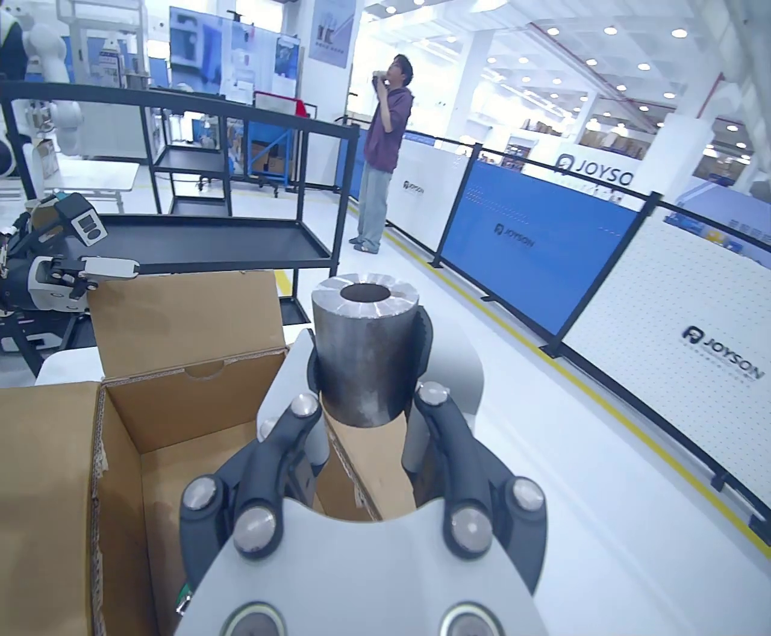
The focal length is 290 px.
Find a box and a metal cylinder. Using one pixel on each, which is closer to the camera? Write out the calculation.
Box: pixel (97, 462), depth ≈ 26.2 cm
Metal cylinder: pixel (362, 314), depth ≈ 8.9 cm
Comparison: 8.9 < 26.2
Answer: metal cylinder
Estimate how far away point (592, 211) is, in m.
1.848
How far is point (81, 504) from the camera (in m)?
0.224
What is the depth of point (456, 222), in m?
2.802
